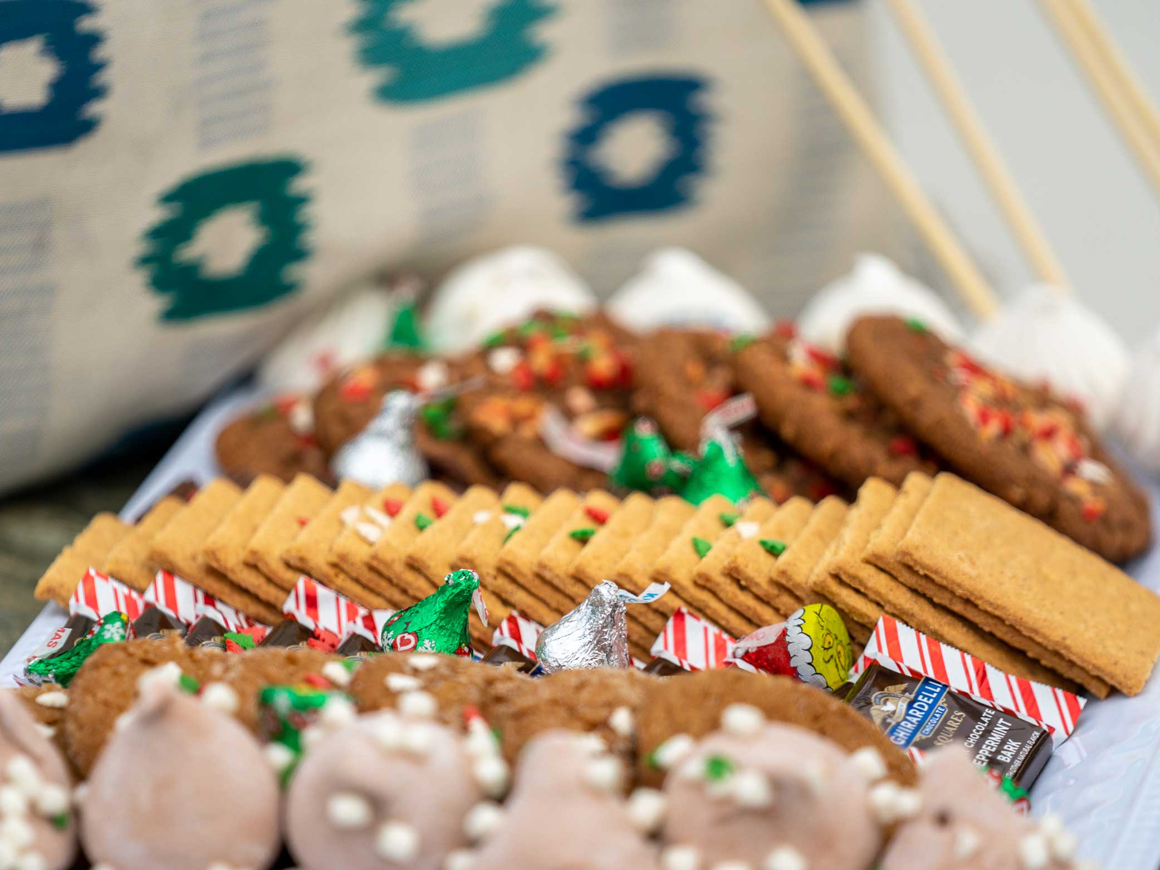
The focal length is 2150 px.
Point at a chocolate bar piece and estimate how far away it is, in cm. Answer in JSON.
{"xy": [952, 723], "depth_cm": 43.0}
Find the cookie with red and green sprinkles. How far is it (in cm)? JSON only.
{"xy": [1004, 435], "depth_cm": 52.9}
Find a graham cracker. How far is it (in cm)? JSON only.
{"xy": [1038, 583], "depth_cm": 47.0}
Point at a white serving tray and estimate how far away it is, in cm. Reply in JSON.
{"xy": [1080, 783], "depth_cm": 43.0}
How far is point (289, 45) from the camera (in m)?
0.595
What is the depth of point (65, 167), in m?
0.559
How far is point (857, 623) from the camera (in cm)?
45.7
